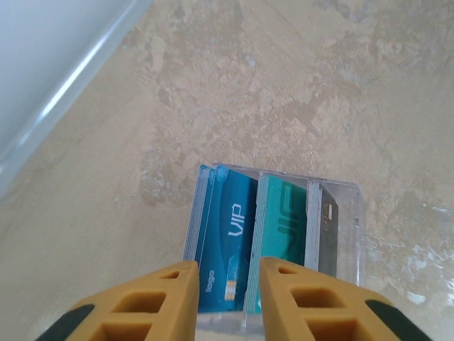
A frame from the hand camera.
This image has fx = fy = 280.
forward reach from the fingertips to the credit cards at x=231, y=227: 74 mm
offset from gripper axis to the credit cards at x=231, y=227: 3 mm to the right / 40 mm down
